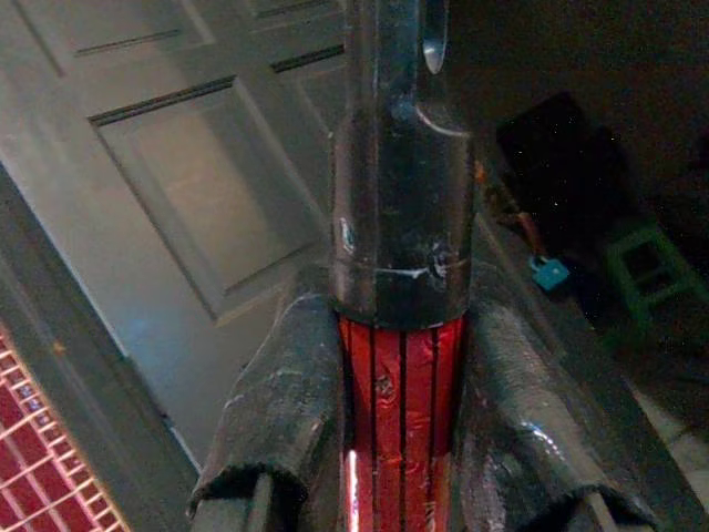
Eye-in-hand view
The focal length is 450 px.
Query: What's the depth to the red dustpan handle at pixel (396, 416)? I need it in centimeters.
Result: 7.4 cm
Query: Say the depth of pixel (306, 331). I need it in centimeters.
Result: 6.7 cm
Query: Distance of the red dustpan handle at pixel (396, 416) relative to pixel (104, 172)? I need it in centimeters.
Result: 75.5 cm
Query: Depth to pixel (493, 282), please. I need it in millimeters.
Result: 73 mm
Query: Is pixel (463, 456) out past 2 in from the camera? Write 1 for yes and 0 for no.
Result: 1
